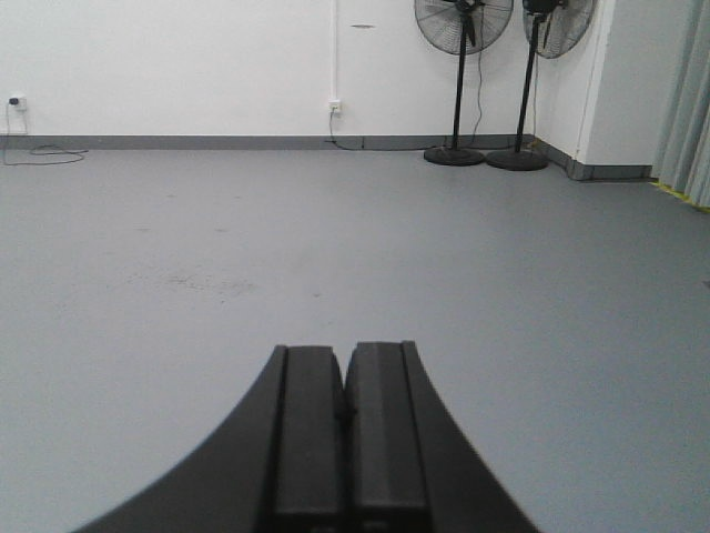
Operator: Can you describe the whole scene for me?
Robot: A dark gripper points out over a wide, mostly empty grey floor. Two black pedestal fans stand near the far white wall, with cables running along its base. Pale corrugated material is partly visible at the right edge.
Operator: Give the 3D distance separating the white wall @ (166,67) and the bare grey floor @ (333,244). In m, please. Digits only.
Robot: 1.95
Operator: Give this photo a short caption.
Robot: Gripper facing a mostly empty room
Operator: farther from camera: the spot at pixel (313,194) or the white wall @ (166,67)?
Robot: white wall @ (166,67)
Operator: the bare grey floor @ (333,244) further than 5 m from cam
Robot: No
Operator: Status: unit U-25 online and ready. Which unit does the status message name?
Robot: U-25
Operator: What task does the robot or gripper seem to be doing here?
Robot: No clear task is under way, as the gripper is just facing an open floor with nothing in its grasp.
